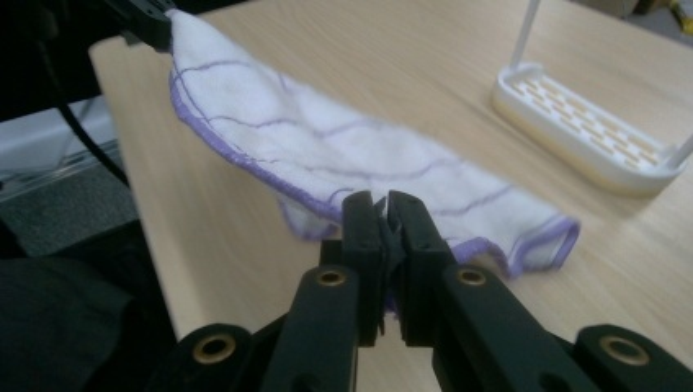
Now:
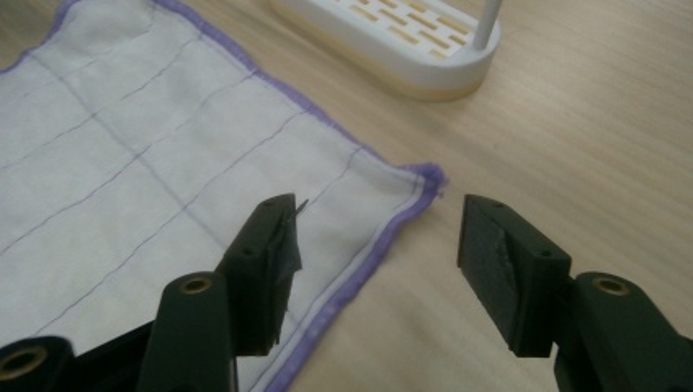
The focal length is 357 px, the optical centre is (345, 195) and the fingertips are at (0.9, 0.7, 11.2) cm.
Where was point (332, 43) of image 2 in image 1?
[543, 140]
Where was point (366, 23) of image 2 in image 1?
[573, 132]
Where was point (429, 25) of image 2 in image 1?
[621, 142]
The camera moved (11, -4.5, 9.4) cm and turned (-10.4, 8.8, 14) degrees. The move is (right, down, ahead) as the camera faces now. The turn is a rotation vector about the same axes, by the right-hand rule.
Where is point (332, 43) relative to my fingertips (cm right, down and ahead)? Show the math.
Match in image 1: (543, 140)
Lens distortion: small
Without the rotation = (543, 140) rotated by (10.4, -8.8, -14) degrees = (459, 37)
Disparity in x = 459 − 332 = 127 px
Pixels from centre = 459 − 345 = 114 px
Depth = (focal length × move right − pixels from centre × move ahead) / disparity = (357 × 11 − 114 × 9.4) / 127 = (3927 − 1071.6) / 127 = 2855.4 / 127 = 22.5 cm
Right of the camera = (x − centre x) × depth / focal length = (332 − 345) × 22.5 / 357 = -0.8 cm
Down from the camera = (y − centre y) × depth / focal length = (43 − 195) × 22.5 / 357 = -9.6 cm
From the fingertips = (right, down, depth) − fingertips = (-0.8, -9.6, 22.5) − (0.9, 0.7, 11.2) = (-1.7, -10.3, 11.3) cm
Would the fingertips close on that exact spot? no
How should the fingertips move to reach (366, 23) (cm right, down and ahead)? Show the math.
Match in image 1: (573, 132)
Lens distortion: small
Without the rotation = (573, 132) rotated by (10.4, -8.8, -14) degrees = (485, 24)
Disparity in x = 485 − 366 = 119 px
Pixels from centre = 485 − 345 = 140 px
Depth = (focal length × move right − pixels from centre × move ahead) / disparity = (357 × 11 − 140 × 9.4) / 119 = (3927 − 1316) / 119 = 2611 / 119 = 21.9 cm
Right of the camera = (x − centre x) × depth / focal length = (366 − 345) × 21.9 / 357 = 1.3 cm
Down from the camera = (y − centre y) × depth / focal length = (23 − 195) × 21.9 / 357 = -10.6 cm
From the fingertips = (right, down, depth) − fingertips = (1.3, -10.6, 21.9) − (0.9, 0.7, 11.2) = (0.4, -11.3, 10.7) cm
Would the fingertips close on that exact spot? no
